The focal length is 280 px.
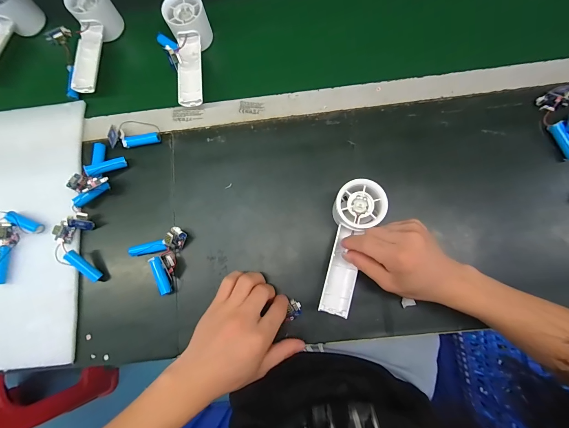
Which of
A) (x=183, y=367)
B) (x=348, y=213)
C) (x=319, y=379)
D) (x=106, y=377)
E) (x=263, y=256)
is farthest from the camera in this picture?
(x=106, y=377)

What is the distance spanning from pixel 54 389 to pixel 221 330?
1.328 meters

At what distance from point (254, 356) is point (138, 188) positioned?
0.923 feet

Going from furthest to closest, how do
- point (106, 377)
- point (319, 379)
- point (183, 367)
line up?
point (106, 377), point (319, 379), point (183, 367)

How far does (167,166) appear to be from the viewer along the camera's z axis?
401 millimetres

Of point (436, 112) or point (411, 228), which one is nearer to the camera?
point (411, 228)

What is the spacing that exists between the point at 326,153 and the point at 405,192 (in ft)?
0.387

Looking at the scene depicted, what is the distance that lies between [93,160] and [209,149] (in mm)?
163

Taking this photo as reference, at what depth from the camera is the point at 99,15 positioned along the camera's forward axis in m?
0.419

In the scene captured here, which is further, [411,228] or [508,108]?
[508,108]

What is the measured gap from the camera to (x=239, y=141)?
1.305ft

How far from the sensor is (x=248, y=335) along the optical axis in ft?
0.935

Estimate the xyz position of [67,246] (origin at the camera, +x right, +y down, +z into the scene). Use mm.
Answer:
(-292, 43, 379)

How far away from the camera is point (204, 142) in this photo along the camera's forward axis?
1.321ft

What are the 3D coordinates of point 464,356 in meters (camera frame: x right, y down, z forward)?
(0.450, 0.355, 0.702)

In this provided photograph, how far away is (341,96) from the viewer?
401mm

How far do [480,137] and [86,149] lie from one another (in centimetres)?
55.3

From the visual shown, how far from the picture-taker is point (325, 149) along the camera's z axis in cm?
38.7

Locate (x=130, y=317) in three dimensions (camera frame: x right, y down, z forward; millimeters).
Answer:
(-202, 136, 369)

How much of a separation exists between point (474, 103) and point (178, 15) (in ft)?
1.424

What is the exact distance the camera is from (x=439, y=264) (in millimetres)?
284

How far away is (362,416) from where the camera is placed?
0.361 metres

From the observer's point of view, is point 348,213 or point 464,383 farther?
point 464,383
